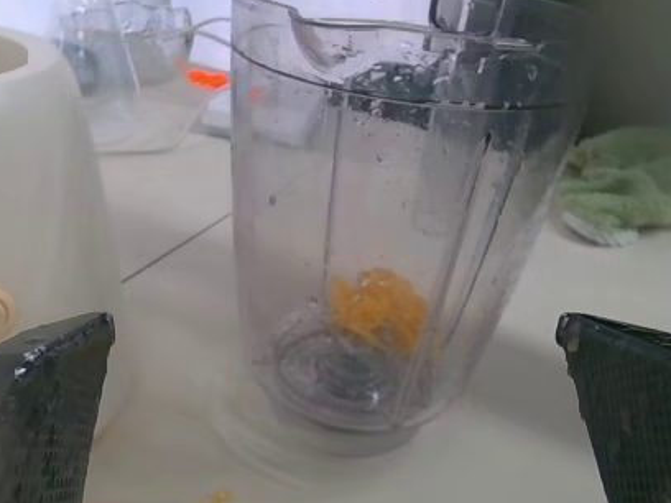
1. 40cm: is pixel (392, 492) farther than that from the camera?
nope
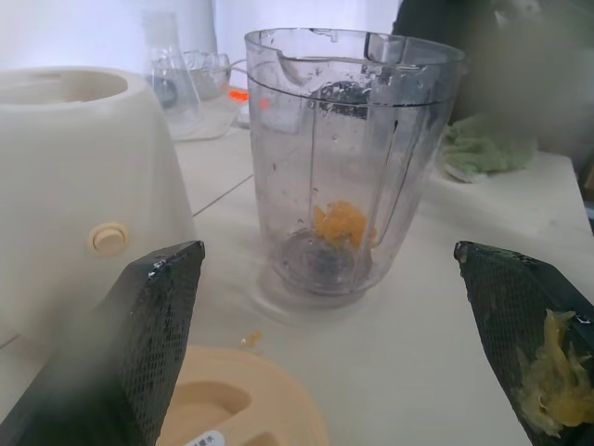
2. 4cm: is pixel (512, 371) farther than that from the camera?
yep
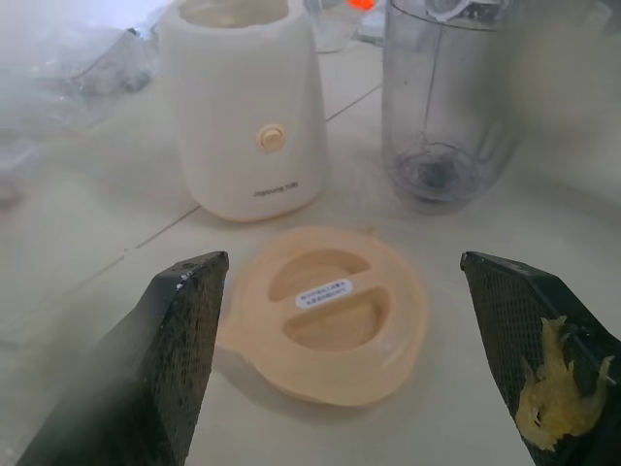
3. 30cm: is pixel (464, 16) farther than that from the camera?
nope
